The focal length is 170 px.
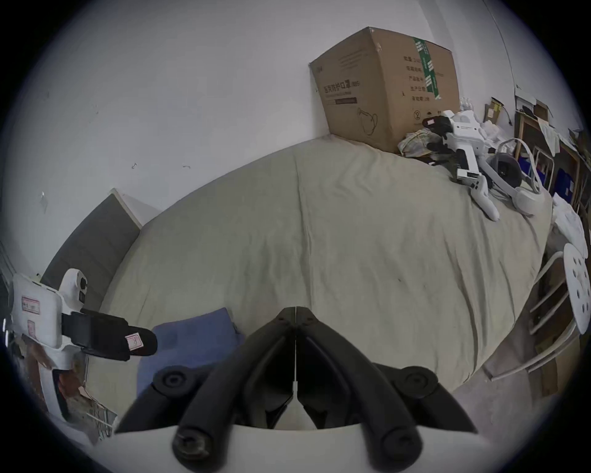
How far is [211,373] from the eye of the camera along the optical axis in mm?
47

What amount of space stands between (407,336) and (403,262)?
116 millimetres

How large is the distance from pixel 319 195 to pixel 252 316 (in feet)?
1.08

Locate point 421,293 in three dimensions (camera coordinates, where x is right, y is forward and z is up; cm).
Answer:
(17.6, 19.5, -7.9)

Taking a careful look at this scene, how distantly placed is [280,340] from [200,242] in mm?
485

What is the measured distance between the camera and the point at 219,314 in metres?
0.27

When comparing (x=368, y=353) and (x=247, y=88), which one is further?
(x=247, y=88)

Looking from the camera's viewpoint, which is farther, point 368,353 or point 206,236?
point 206,236

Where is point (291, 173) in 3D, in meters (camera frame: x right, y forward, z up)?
(-0.012, 0.620, 0.234)

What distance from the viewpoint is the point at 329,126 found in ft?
3.12

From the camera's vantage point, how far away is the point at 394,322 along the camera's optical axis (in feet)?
0.60

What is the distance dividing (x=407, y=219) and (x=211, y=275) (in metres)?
0.43

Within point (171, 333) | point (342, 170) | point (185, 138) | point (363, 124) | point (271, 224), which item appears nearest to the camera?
point (171, 333)

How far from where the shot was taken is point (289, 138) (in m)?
0.97

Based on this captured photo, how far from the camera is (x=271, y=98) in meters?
0.80

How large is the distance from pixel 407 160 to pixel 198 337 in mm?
721

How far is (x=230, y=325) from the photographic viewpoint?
0.788 ft

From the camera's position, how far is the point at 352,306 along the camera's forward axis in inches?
8.62

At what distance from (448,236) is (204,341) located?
45.3cm

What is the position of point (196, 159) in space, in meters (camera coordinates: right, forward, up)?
(-0.598, 0.891, 0.470)

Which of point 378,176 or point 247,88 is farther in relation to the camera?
point 247,88

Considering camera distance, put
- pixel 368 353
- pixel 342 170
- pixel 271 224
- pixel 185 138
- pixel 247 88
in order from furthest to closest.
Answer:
1. pixel 185 138
2. pixel 247 88
3. pixel 342 170
4. pixel 271 224
5. pixel 368 353

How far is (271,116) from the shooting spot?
861 mm
